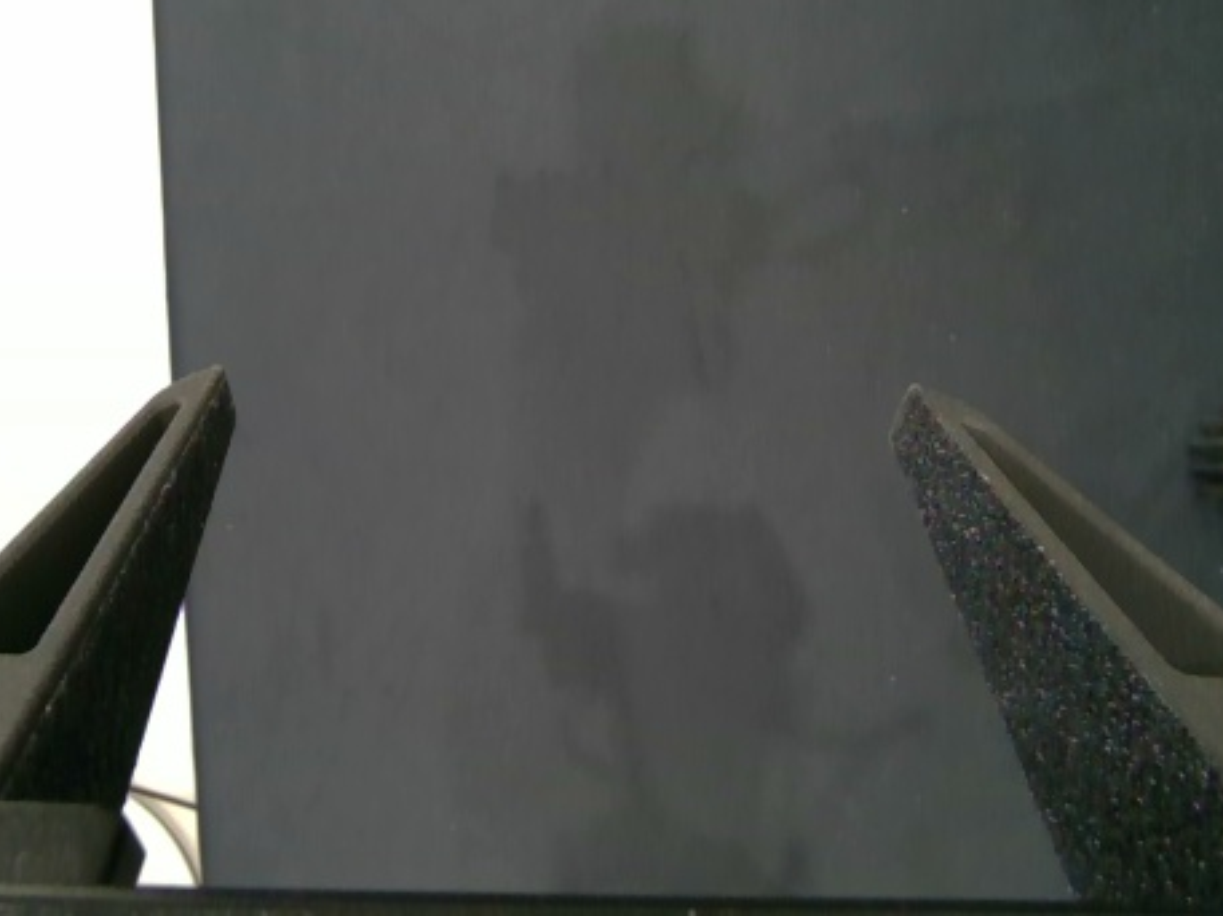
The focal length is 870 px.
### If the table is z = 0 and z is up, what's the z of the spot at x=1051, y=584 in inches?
12.8

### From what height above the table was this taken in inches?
16.8

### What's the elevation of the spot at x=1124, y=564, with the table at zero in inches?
12.7

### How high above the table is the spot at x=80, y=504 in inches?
13.5

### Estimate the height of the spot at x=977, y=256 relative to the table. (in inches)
0.0

